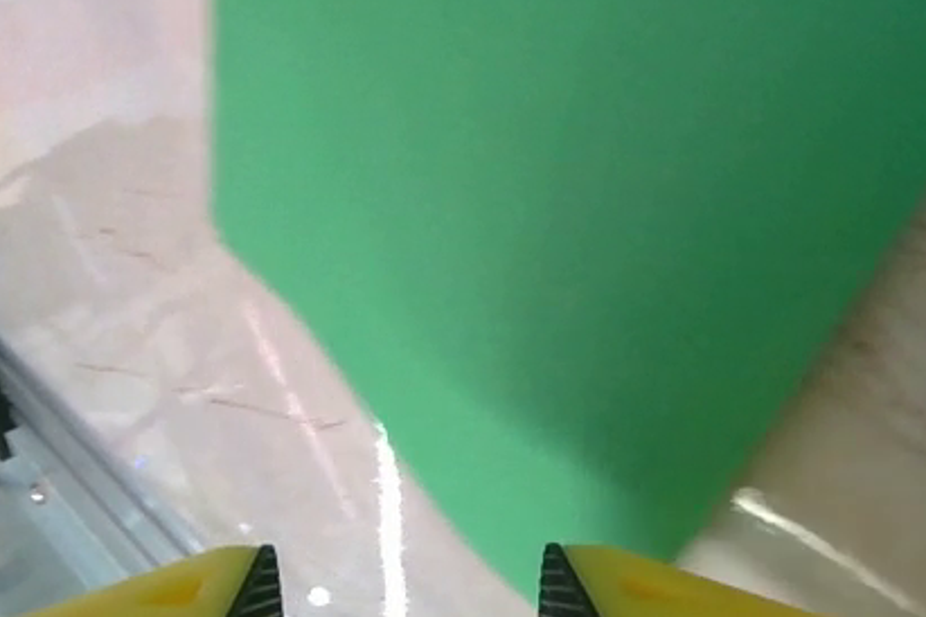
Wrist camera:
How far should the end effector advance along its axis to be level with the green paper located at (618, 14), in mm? 14 millimetres forward.
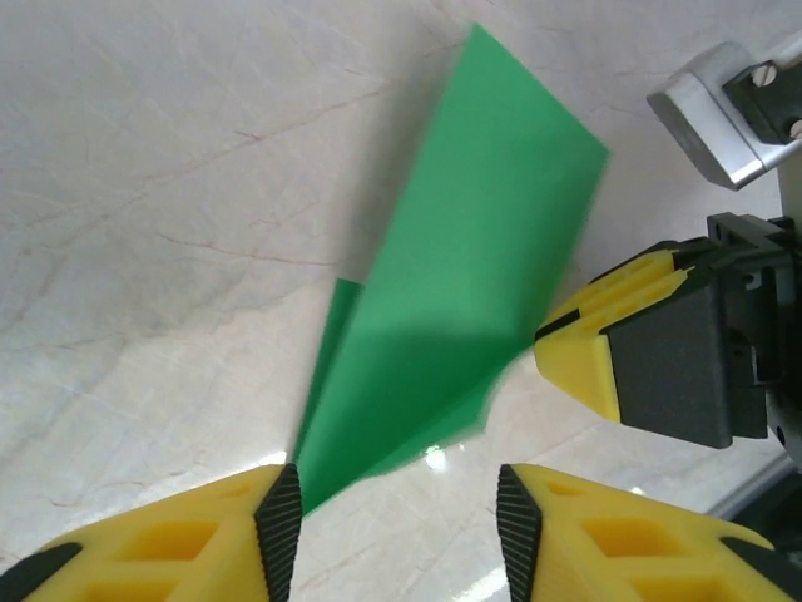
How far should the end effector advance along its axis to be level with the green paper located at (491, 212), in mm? 135 millimetres forward.
